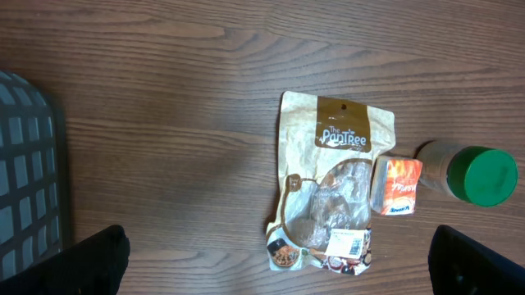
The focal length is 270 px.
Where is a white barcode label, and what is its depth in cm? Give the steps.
Location: (345, 242)
Edge pixels: (343, 256), (346, 229)
Apparent span = √((346 − 343)² + (256 − 229)²) = 27 px
True span ≈ 3.5 cm
Distance = focal length × true span ÷ apparent span = 270 × 3.5 ÷ 27 = 35.0 cm
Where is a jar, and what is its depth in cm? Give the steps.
Location: (469, 171)
Edge pixels: (461, 199), (471, 146)
Apparent span = √((471 − 461)² + (199 − 146)²) = 54 px
True span ≈ 6.2 cm
Distance = focal length × true span ÷ apparent span = 270 × 6.2 ÷ 54 = 31.0 cm
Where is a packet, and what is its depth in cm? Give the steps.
Location: (336, 131)
Edge pixels: (321, 267), (341, 100)
Apparent span = √((341 − 321)² + (267 − 100)²) = 168 px
True span ≈ 21.3 cm
Distance = focal length × true span ÷ apparent span = 270 × 21.3 ÷ 168 = 34.2 cm
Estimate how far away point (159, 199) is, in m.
0.334
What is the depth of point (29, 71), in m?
0.297
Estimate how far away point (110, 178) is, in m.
0.323
